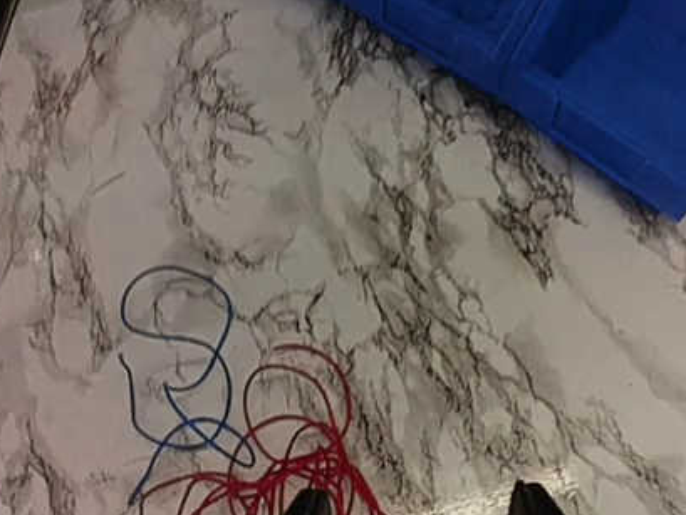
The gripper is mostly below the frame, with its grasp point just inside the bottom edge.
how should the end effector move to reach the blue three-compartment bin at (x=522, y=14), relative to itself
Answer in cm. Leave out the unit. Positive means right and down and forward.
[6.9, -5.2, 31.6]
